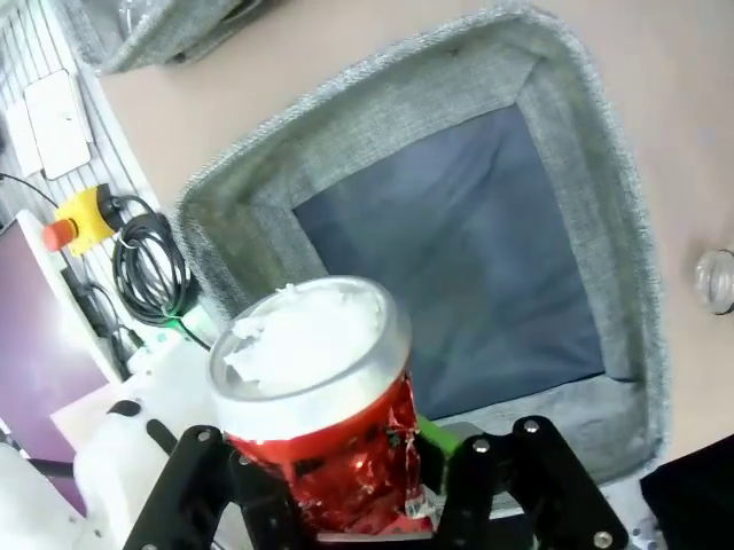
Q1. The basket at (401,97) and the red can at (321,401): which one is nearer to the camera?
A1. Pretty sure it's the red can.

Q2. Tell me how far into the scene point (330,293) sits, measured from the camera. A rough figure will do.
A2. Roughly 12cm from the viewpoint.

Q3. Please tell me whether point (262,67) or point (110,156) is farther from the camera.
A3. Point (110,156) is farther.

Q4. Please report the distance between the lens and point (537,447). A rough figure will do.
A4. About 10cm from the camera.

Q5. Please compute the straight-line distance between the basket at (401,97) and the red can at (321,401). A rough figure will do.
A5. Just about 19cm.

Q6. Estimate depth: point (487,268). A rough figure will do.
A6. Somewhere near 26cm.

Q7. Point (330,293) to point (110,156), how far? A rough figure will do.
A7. It's about 50cm.

